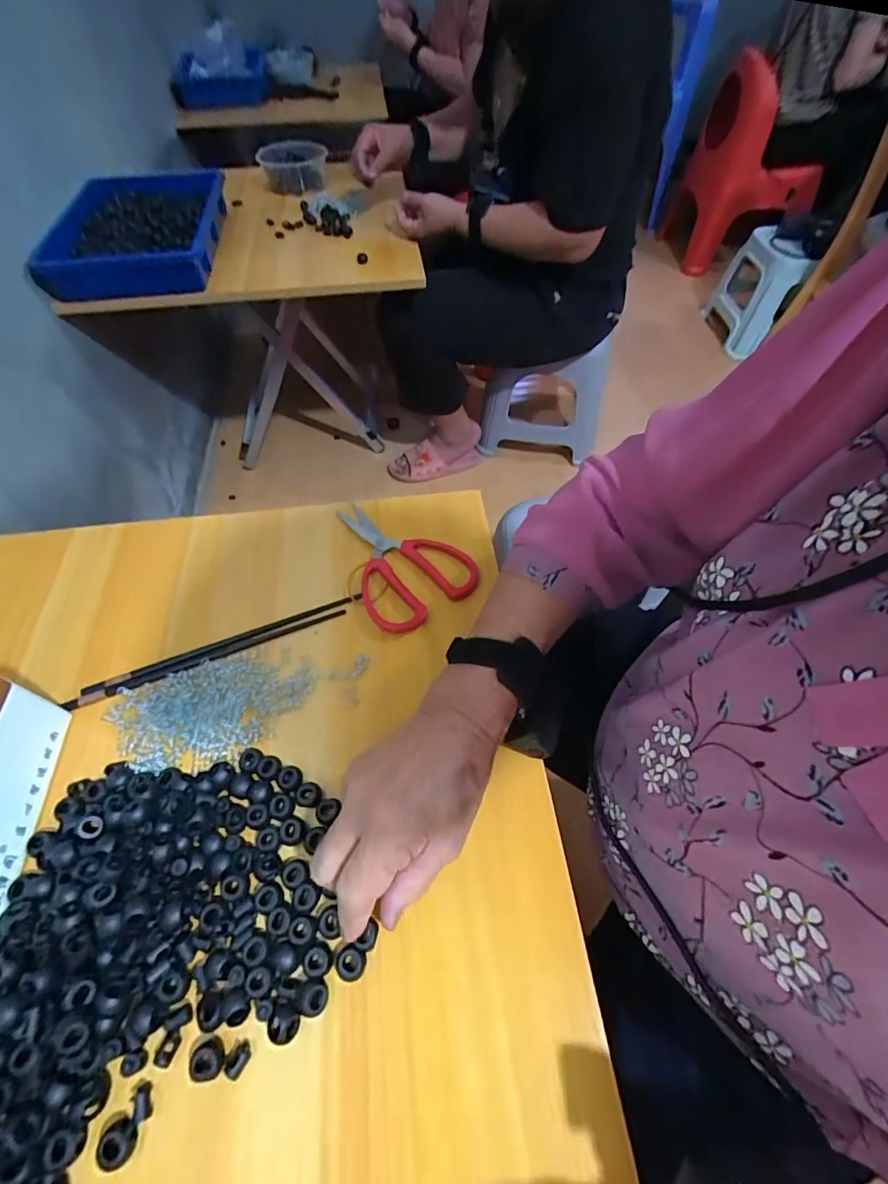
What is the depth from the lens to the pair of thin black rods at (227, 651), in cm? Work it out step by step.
Edges: (60, 706), (349, 605)
Physical size parallel to the image plane ≈ 26.1 cm
Size in pixels = sqrt((349 - 60)^2 + (706 - 605)^2) = 306 px
Focal length ≈ 480 px
Depth = focal length * physical size / size in pixels = 480 * 26.1 / 306 = 40.9 cm
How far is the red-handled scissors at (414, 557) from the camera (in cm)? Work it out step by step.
Edges: (338, 512), (476, 589)
Physical size parallel to the image plane ≈ 15.1 cm
Size in pixels = sqrt((476 - 338)^2 + (589 - 512)^2) = 158 px
Depth = focal length * physical size / size in pixels = 480 * 15.1 / 158 = 45.9 cm
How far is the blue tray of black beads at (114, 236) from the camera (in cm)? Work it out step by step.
Edges: (29, 255), (217, 243)
Physical size parallel to the image plane ≈ 33.2 cm
Size in pixels = sqrt((217 - 29)^2 + (255 - 243)^2) = 188 px
Depth = focal length * physical size / size in pixels = 480 * 33.2 / 188 = 84.8 cm
